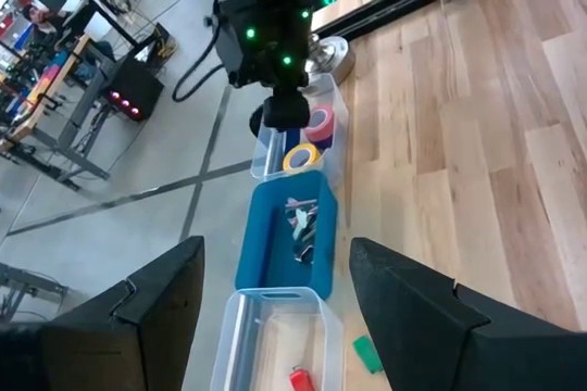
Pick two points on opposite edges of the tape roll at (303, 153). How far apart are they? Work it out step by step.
Physical size ≈ 6.2 cm
Opposite edges: (282, 164), (316, 149)
Apparent size = √((316 - 282)² + (164 - 149)²) = 37 px
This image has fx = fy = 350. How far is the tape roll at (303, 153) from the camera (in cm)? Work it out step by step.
Distance = focal length × physical size / apparent size = 350 × 6.2 / 37 = 58.6 cm
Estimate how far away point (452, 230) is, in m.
0.425
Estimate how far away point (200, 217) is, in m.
2.253
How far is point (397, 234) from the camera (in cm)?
46.6
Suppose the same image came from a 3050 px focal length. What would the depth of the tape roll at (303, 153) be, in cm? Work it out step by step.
Distance = focal length × physical size / apparent size = 3050 × 6.2 / 37 = 511.1 cm
